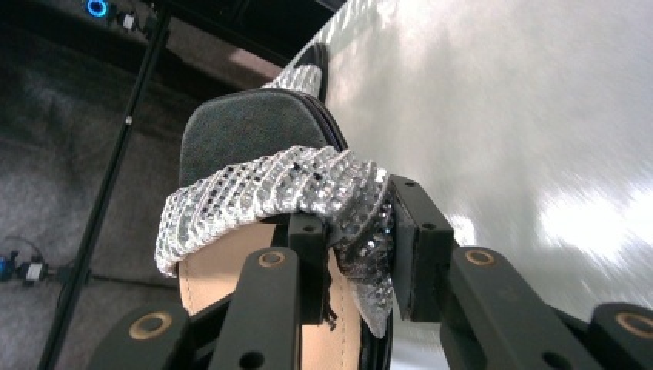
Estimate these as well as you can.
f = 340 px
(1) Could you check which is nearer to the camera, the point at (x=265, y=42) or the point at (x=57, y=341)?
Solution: The point at (x=57, y=341)
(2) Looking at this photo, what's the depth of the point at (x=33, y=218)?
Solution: Approximately 1030 mm
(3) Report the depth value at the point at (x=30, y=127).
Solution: Approximately 1058 mm
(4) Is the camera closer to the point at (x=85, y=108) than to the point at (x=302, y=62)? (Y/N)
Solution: N
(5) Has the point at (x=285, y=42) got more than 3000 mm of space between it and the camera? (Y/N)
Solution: N
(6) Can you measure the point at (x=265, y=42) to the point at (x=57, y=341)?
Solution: Approximately 1281 mm
